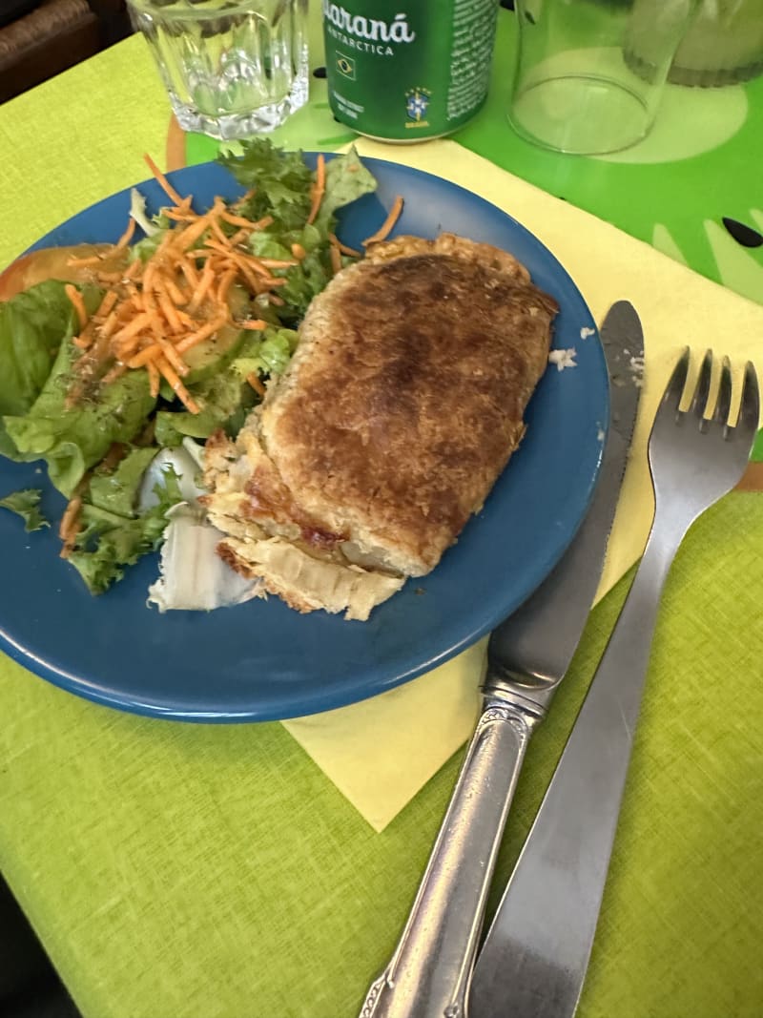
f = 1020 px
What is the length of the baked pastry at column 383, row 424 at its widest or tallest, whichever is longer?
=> 4.3 inches
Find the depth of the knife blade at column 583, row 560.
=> 10.9 inches
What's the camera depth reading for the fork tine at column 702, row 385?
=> 11.9 inches
